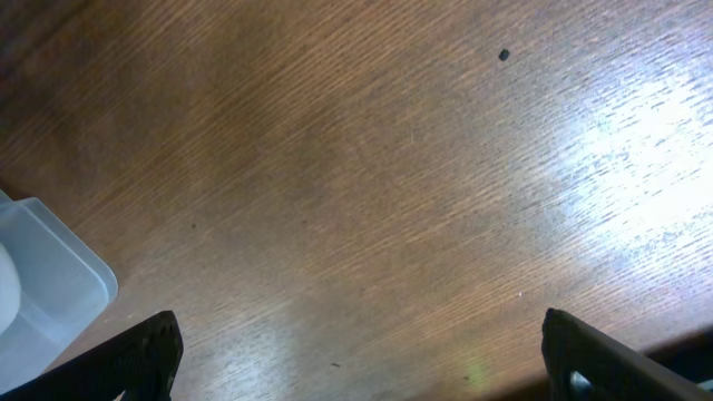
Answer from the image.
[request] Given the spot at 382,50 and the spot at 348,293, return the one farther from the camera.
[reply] The spot at 348,293.
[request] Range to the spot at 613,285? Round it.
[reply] 19 cm.
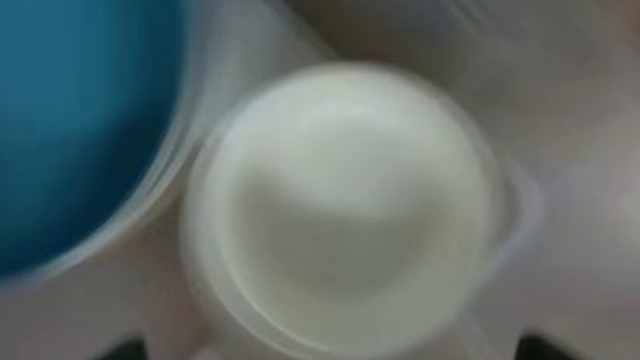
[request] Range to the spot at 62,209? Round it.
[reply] 24 cm.
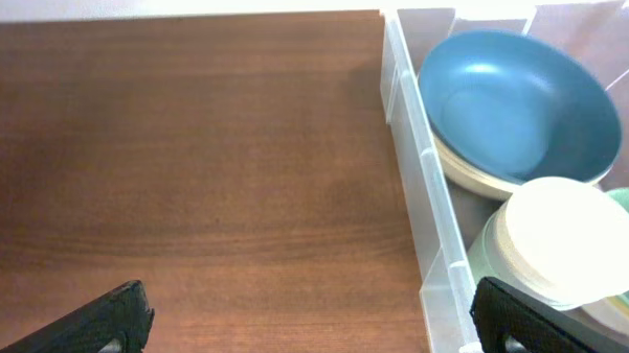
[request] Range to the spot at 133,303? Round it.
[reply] 9 cm.
